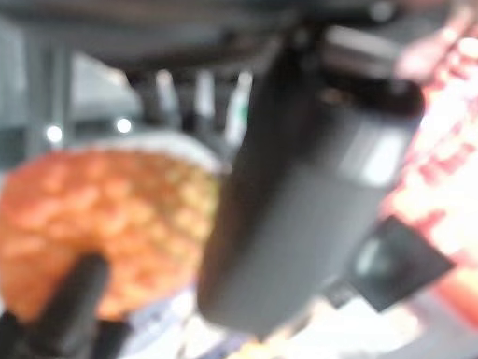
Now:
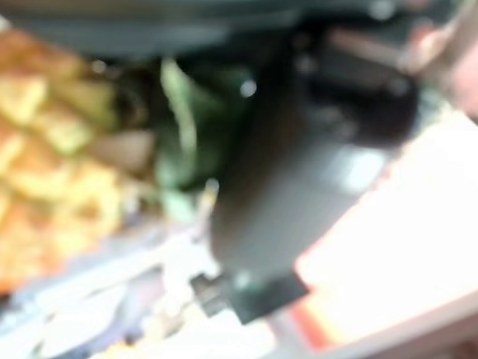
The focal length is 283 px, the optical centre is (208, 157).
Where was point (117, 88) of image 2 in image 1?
moved
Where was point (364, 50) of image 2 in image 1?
moved
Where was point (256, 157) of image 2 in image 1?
on the gripper
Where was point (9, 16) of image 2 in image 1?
on the gripper
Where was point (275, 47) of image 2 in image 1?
on the gripper
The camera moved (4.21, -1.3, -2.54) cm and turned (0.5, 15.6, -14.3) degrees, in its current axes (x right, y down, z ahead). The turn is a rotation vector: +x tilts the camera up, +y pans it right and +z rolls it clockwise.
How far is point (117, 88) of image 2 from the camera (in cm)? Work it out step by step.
In image 1: it moved, so can't triangulate
Estimated depth ≈ 9.2 cm
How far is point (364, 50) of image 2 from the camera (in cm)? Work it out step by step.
In image 1: it moved, so can't triangulate
Estimated depth ≈ 5.1 cm
